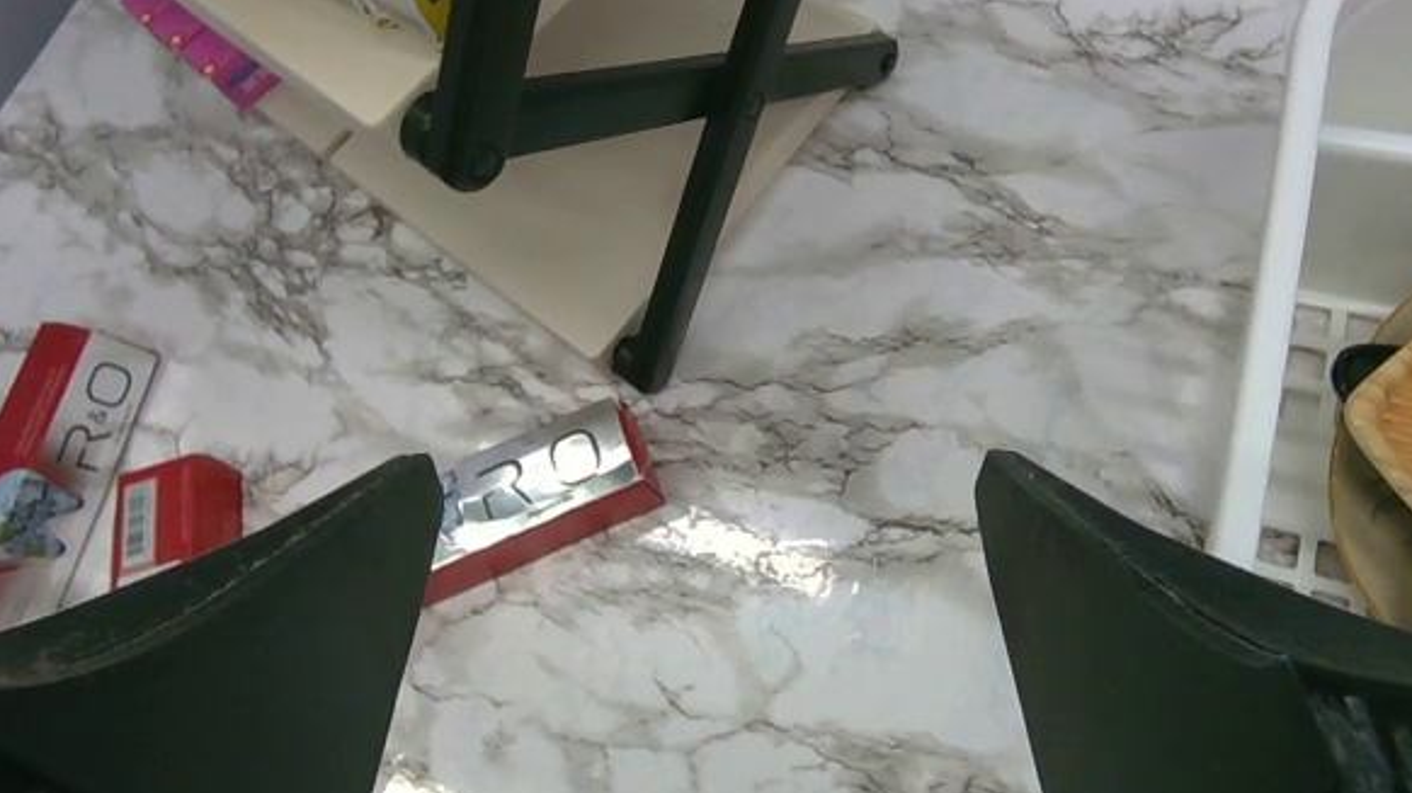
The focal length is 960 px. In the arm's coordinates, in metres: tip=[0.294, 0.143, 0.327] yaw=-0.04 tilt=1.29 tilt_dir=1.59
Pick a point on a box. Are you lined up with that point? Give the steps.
Box: at (178, 508)
Going straight down, the gripper lands at: (865, 668)
Gap right in the image ≈ -0.344 m
Gap up in the image ≈ 0.083 m
Image right, in the arm's axes = (cos(yaw), sin(yaw)) = (cos(-0.04), sin(-0.04)) = (0.999, -0.040)
Image up, in the arm's axes = (-sin(yaw), cos(yaw)) = (0.040, 0.999)
Move = gap right * image right + gap up * image up = -0.344 * (0.999, -0.040) + 0.083 * (0.040, 0.999) = (-0.340, 0.097) m
New position = tip + move = (0.294, 0.143) + (-0.340, 0.097) = (-0.046, 0.240) m
Length of the move = sqrt((-0.340)^2 + 0.097^2) = 0.354 m
Lined up (within 0.02 m)? 0.354 >= 0.02, so no
